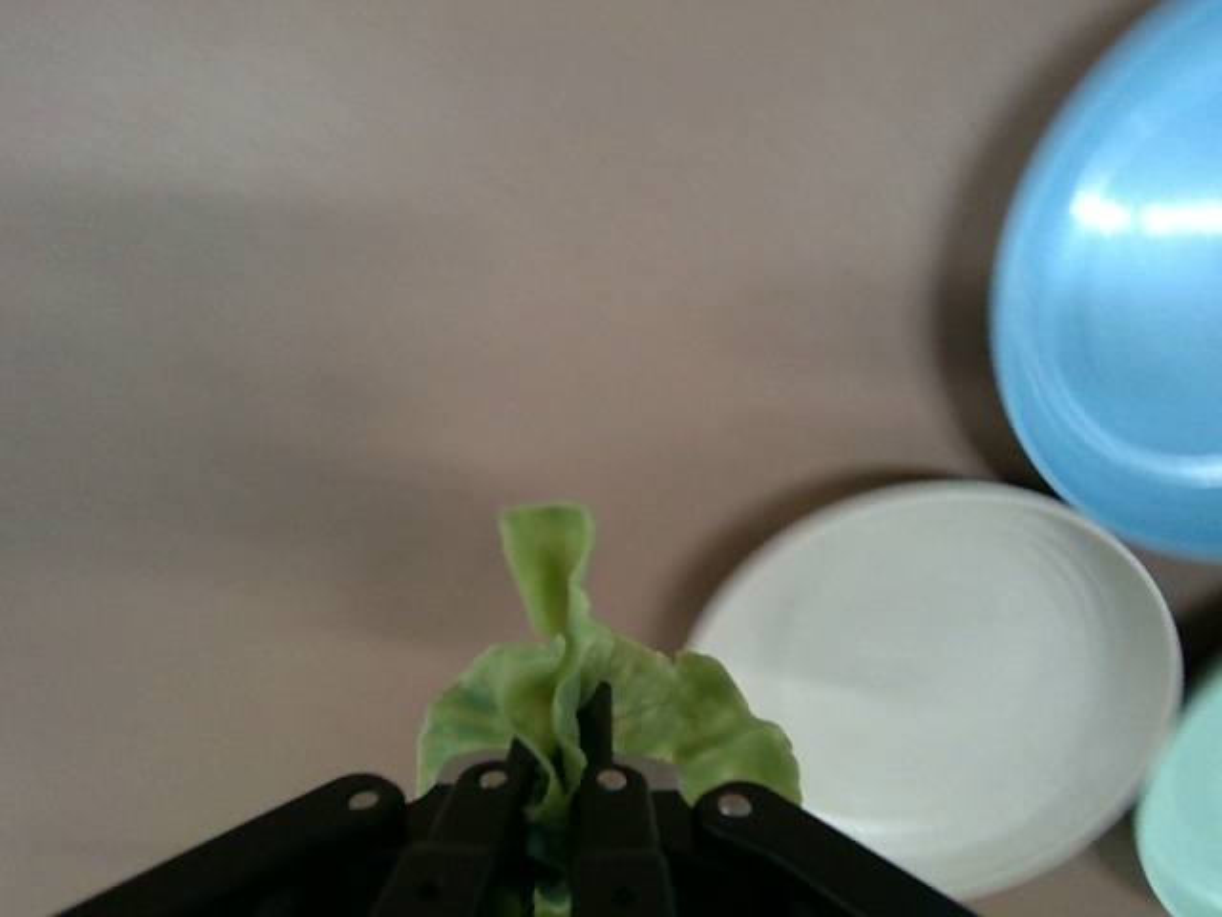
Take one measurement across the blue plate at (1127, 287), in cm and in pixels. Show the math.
True span ~ 16.2 cm
Edges: (1105, 56), (1105, 526)
Span in the image = 526 - 56 = 470 px
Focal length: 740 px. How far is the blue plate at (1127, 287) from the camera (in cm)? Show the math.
Distance = focal length * true span / span in the image = 740 * 16.2 / 470 = 25.5 cm
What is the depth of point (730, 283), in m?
0.265
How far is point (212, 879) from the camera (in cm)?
9.5
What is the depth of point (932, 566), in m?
0.290
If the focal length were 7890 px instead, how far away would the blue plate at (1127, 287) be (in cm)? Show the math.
Distance = focal length * true span / span in the image = 7890 * 16.2 / 470 = 272.0 cm
